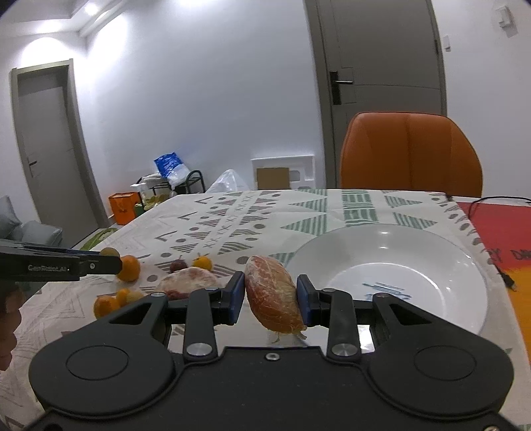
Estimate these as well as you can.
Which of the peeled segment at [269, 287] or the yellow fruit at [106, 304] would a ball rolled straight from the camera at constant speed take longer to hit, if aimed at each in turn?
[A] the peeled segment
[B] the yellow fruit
[B]
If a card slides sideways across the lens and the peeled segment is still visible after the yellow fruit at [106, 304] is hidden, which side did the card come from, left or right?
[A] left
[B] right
[A]
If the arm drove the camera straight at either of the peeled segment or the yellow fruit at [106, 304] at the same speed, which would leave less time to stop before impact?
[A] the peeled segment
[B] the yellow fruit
[A]
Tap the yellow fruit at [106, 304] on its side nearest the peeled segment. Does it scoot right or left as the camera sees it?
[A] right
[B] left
[B]
